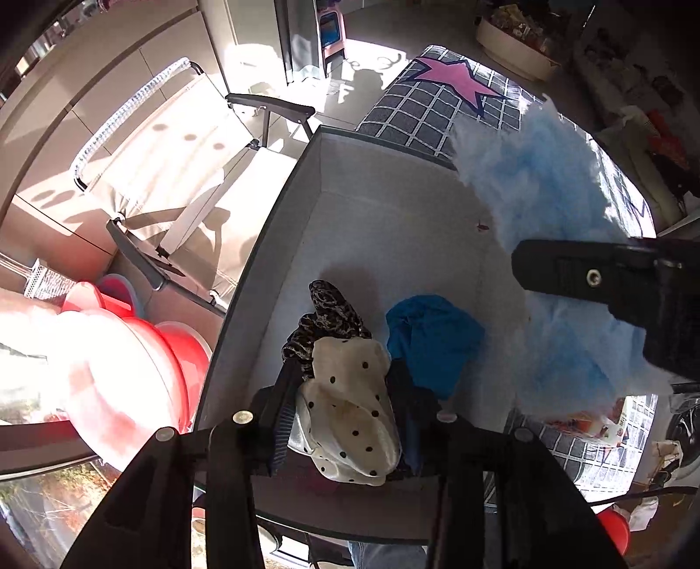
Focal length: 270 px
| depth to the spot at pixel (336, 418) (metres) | 0.103 |
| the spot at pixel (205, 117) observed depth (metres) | 0.496 |
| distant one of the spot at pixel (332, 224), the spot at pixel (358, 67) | spot at pixel (358, 67) |
